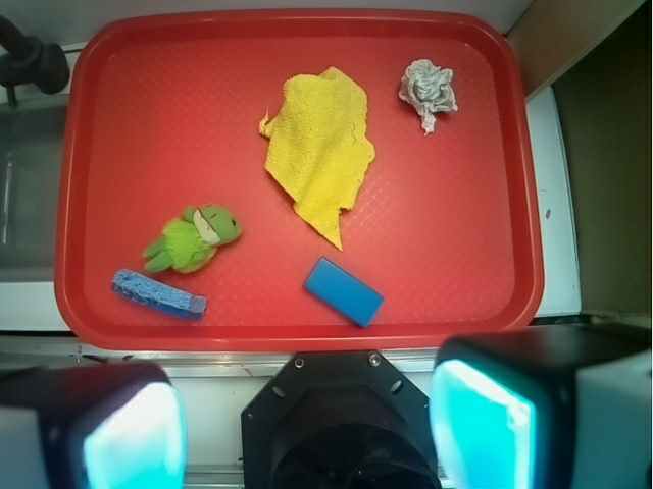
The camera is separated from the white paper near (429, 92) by 291 mm.
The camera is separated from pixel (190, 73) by 304 mm.
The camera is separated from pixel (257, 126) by 301 mm.
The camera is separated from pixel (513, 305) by 289 mm.
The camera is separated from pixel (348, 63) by 309 mm.
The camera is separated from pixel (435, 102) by 297 mm.
